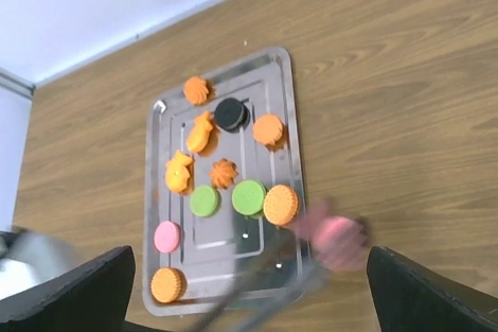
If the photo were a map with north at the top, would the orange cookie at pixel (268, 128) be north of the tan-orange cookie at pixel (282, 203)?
Yes
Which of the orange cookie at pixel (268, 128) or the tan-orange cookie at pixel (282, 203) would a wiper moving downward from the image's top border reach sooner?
The orange cookie
